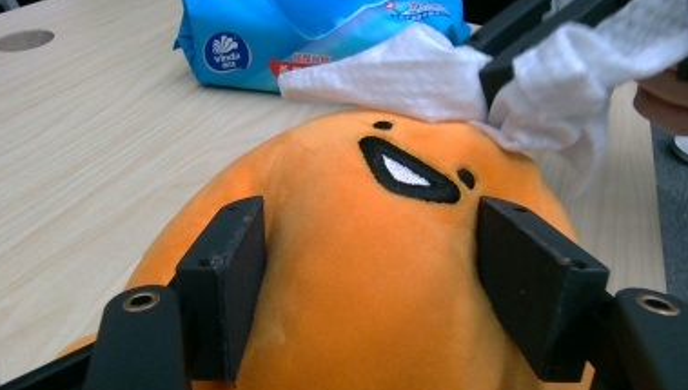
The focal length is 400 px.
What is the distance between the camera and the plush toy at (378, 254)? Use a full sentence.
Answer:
The plush toy at (378, 254) appears at a camera distance of 8.5 centimetres.
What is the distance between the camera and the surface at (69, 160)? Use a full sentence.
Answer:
The surface at (69, 160) appears at a camera distance of 23.9 centimetres.
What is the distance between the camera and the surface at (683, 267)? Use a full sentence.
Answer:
The surface at (683, 267) appears at a camera distance of 102.2 centimetres.
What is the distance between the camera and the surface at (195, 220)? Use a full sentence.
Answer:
The surface at (195, 220) appears at a camera distance of 9.8 centimetres.
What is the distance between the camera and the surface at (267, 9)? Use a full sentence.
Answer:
The surface at (267, 9) appears at a camera distance of 26.1 centimetres.
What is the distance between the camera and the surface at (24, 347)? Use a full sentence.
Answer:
The surface at (24, 347) appears at a camera distance of 15.5 centimetres.
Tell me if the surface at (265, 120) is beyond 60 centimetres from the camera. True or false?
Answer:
false
